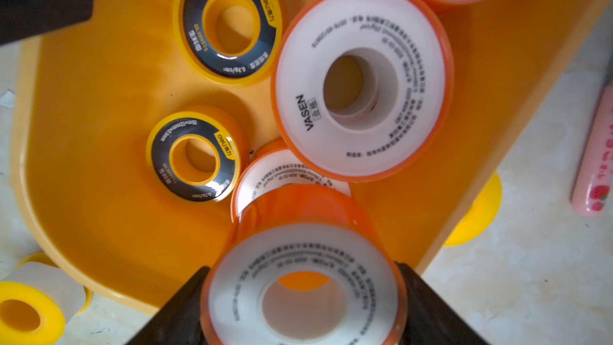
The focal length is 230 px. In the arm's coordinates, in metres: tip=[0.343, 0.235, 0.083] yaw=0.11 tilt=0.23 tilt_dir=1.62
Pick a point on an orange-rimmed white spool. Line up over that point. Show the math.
Orange-rimmed white spool: pixel (304, 229)
Where the gripper would land: (303, 200)
Offset right in the picture ≈ -0.001 m
Offset up in the picture ≈ 0.027 m, ignoring height (the point only appears below the landing spot because of the viewpoint)
Picture right, in the arm's axes = (cos(yaw), sin(yaw)) = (cos(0.11), sin(0.11)) = (0.994, 0.110)
Picture up, in the arm's axes = (-sin(yaw), cos(yaw)) = (-0.110, 0.994)
Move = offset right × picture right + offset up × picture up = -0.001 × (0.994, 0.110) + 0.027 × (-0.110, 0.994) = (-0.004, 0.027) m
New position = tip + move = (0.343, 0.235) + (-0.004, 0.027) = (0.339, 0.262) m
Length of the move = √((-0.004)² + 0.027²) = 0.027 m
Lined up before the move (within 0.02 m)? 0.027 ≥ 0.02, so no
